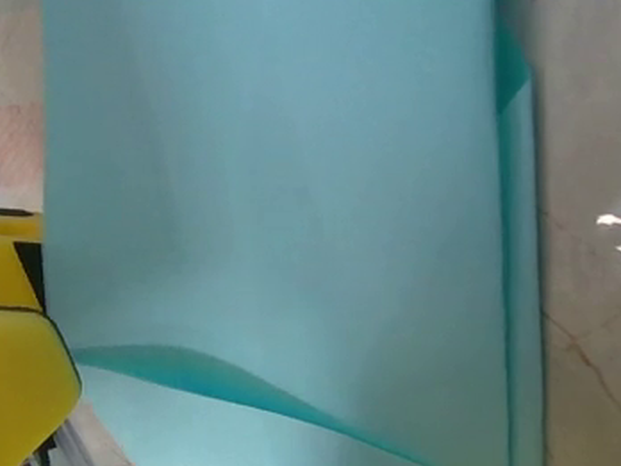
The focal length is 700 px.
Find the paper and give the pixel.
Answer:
[277,138]

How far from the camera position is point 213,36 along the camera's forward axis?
91mm

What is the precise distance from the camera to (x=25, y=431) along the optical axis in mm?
95

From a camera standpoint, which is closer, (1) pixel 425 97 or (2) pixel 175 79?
(1) pixel 425 97

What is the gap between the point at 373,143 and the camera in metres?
0.074

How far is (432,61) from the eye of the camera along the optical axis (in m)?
0.066

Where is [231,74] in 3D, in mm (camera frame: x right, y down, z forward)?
(-10, -20, 91)

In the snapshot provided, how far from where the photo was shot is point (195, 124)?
3.97 inches

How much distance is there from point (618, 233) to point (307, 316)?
0.044 meters

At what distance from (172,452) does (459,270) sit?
0.090m

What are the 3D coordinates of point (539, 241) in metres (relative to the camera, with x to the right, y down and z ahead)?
(0.021, 0.001, 0.065)

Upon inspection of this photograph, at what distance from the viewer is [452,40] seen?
0.064 meters

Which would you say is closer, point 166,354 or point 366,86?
point 366,86

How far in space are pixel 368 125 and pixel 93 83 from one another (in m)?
0.065

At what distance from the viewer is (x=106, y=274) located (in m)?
0.128

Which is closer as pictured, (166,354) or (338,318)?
(338,318)

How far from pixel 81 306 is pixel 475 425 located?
84mm

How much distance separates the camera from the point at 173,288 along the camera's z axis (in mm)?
119
